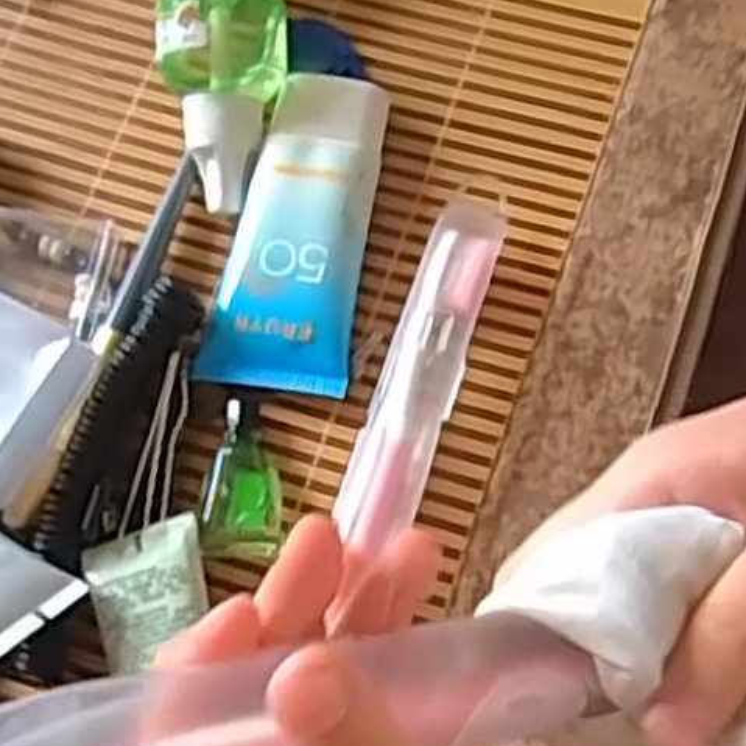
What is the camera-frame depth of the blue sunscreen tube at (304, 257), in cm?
39.2
